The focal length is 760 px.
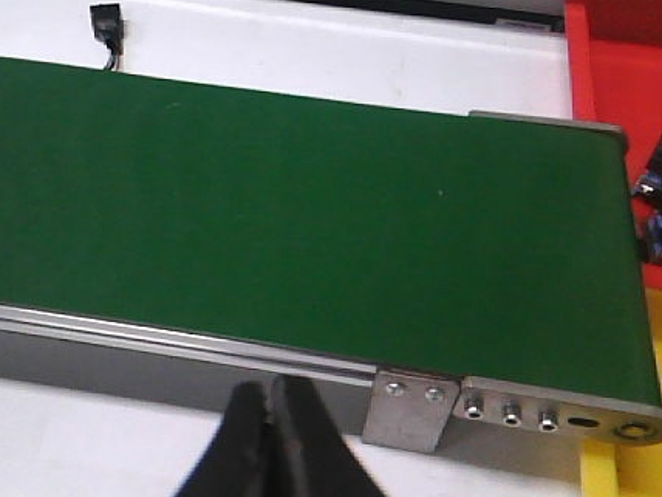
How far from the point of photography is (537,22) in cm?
54.9

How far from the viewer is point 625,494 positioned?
350 millimetres

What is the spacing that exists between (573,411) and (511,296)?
0.052m

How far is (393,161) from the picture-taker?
1.216 feet

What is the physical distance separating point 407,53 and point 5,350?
327mm

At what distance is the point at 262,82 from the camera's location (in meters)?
0.498

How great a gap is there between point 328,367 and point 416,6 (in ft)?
1.100

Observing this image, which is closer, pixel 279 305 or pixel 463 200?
pixel 279 305

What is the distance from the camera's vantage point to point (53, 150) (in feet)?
1.179

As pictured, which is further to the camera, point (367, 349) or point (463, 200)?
point (463, 200)

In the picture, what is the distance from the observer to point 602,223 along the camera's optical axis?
35.8 cm

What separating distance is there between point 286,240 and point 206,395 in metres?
0.079

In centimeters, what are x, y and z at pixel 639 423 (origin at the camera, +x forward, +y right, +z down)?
(30.4, 11.6, 6.6)

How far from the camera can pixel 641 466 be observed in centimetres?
35.8

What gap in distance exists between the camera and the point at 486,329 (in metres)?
0.317

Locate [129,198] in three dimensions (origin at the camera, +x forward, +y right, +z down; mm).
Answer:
(345, -93, -23)

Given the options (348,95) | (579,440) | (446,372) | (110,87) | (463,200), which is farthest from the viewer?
(348,95)

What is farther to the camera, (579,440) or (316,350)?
(579,440)

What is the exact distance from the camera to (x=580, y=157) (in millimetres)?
381

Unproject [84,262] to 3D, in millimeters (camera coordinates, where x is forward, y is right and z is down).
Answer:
(322, -106, 6)

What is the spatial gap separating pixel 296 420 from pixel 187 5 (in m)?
0.495

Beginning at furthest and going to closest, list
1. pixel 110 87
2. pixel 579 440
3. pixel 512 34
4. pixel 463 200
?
pixel 512 34
pixel 110 87
pixel 463 200
pixel 579 440

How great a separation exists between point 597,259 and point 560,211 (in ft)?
0.094
